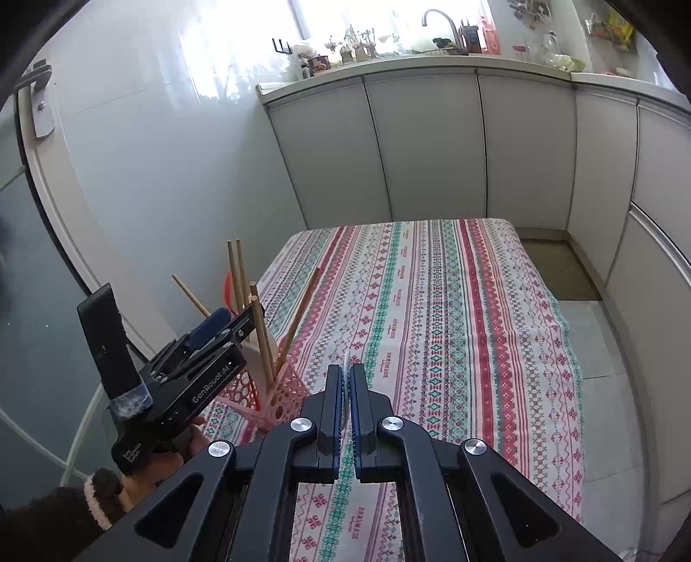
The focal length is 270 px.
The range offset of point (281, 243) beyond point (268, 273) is 40.9 cm.
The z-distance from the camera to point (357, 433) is 8.0 cm.
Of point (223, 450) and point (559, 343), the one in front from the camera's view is point (223, 450).
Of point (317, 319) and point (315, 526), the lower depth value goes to point (315, 526).
